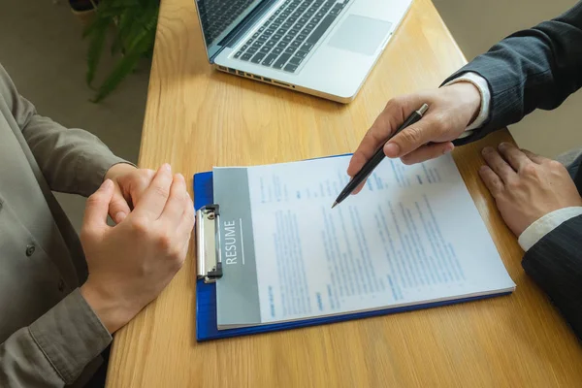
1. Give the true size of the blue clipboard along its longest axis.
~28.8 centimeters.
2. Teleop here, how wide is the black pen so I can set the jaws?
~1.0 centimeters.
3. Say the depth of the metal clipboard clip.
~61.8 centimeters.
